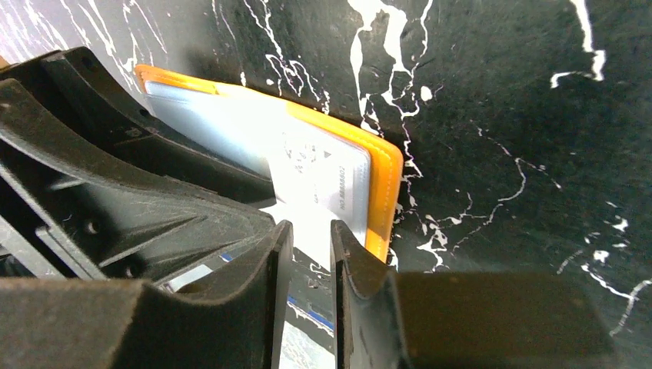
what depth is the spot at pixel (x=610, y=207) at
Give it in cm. 9.2 centimeters or so.
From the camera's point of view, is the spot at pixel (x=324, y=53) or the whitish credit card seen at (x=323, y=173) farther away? Farther: the whitish credit card seen at (x=323, y=173)
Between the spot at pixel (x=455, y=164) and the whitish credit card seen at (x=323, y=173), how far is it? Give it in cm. Estimated: 5.6 centimeters.
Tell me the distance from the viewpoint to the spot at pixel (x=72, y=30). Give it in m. Approximately 0.248 meters.
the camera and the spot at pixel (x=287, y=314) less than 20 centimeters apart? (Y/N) N
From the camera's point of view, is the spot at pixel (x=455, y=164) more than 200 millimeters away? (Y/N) N
